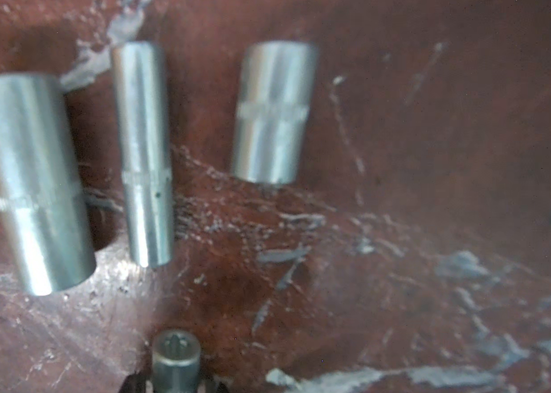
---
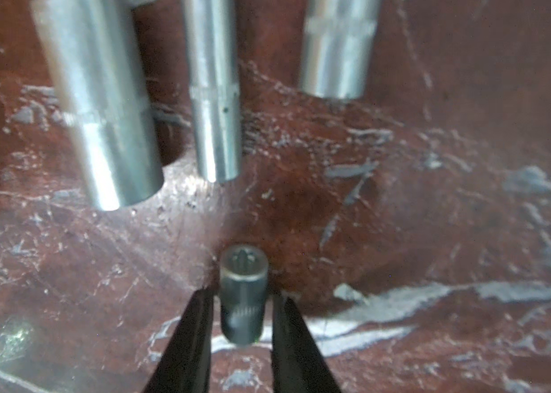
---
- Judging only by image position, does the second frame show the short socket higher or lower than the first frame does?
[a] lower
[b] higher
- [b] higher
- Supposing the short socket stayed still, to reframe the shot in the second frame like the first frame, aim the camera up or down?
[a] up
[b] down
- [a] up
